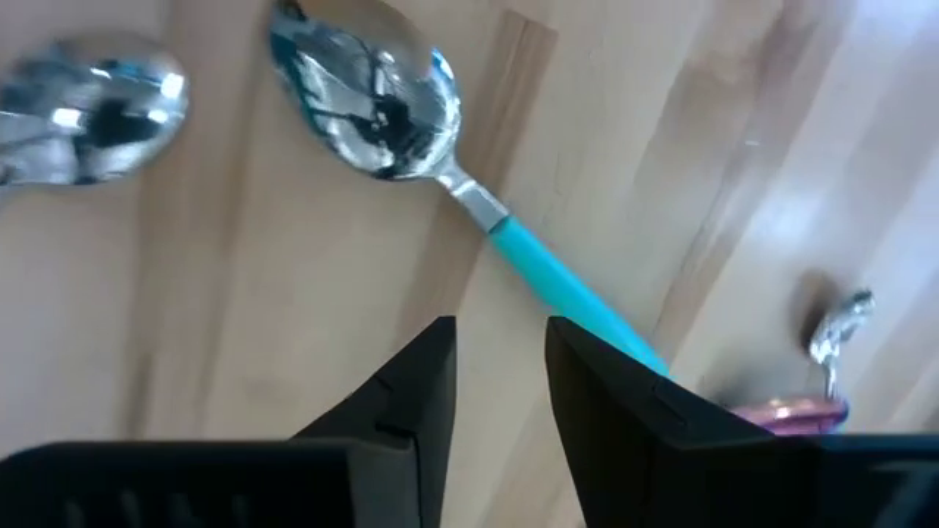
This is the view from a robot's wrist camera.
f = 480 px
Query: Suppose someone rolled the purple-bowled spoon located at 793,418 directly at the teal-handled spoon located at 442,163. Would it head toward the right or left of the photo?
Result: left
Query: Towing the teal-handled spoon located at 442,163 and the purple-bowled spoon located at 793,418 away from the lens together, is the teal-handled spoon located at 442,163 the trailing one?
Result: yes
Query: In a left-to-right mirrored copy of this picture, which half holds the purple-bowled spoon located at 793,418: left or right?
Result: left
